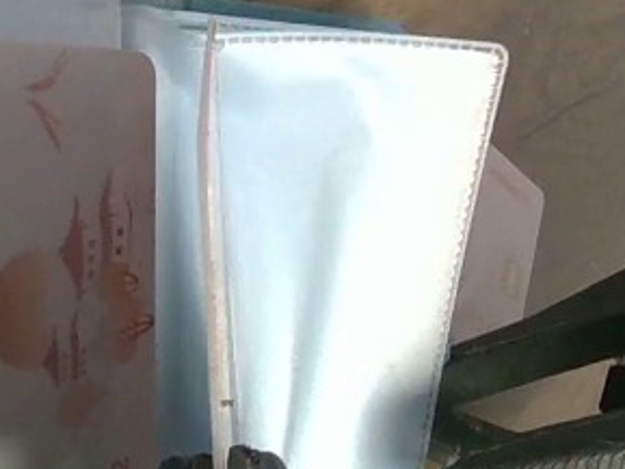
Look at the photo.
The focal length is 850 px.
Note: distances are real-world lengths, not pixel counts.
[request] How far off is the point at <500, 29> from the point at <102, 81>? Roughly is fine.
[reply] The direct distance between the point at <102, 81> and the point at <500, 29> works out to 6 inches.
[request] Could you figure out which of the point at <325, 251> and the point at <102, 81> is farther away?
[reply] Depth comparison of the point at <325, 251> and the point at <102, 81>: the farther is the point at <325, 251>.
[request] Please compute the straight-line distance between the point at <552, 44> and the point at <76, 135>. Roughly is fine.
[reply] The point at <76, 135> lies at a distance from the point at <552, 44> of about 7 inches.
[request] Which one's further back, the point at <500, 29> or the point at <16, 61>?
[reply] Seen from the camera, of the point at <500, 29> and the point at <16, 61> the further one is the point at <500, 29>.
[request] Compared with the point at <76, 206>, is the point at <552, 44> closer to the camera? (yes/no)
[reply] No.
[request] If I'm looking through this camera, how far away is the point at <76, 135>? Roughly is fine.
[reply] In camera coordinates, the point at <76, 135> has a depth of 4 inches.
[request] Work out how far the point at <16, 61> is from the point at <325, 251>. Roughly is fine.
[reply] The point at <325, 251> lies at a distance from the point at <16, 61> of about 2 inches.
